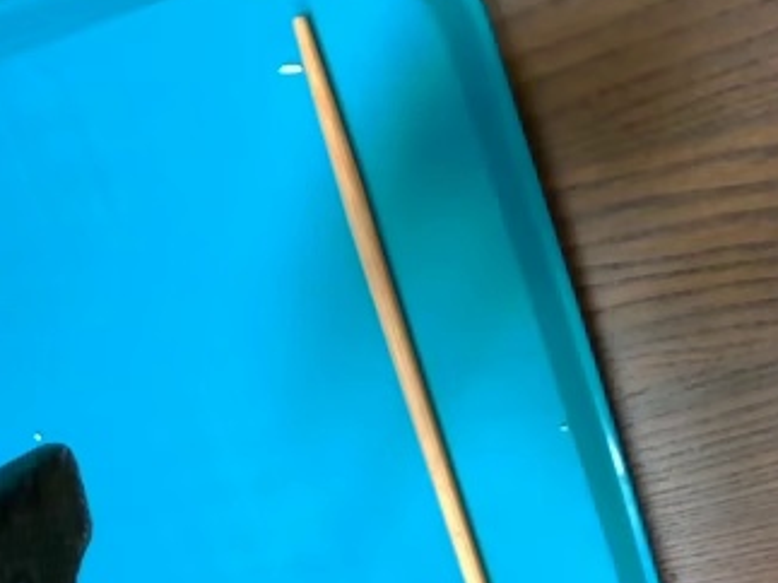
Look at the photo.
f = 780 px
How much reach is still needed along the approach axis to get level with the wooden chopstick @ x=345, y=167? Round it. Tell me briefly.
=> The wooden chopstick @ x=345, y=167 is 14 cm ahead.
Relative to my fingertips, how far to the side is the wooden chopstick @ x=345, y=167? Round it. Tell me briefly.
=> For the wooden chopstick @ x=345, y=167: 3 cm to the left.
